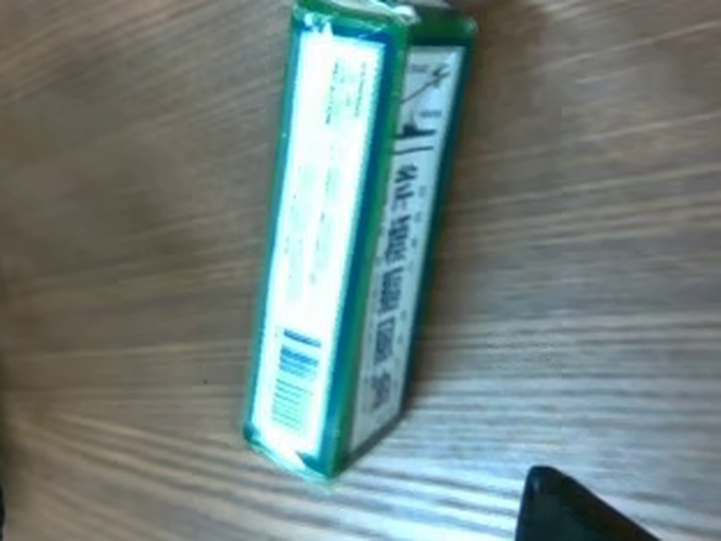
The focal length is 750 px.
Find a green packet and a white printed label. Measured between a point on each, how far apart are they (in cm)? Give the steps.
Green packet: at (382, 42), depth ≈ 13.0 cm
White printed label: at (433, 77), depth ≈ 14.3 cm
Difference in the image plane ≈ 1.2 cm
Depth difference = 14.3 - 13.0 = 1.3 cm
Distance = √(difference in the image plane² + depth difference²) = √(1.2² + 1.3²) = 1.8 cm
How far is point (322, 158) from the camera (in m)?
0.14
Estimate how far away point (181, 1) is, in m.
0.20
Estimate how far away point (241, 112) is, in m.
0.20
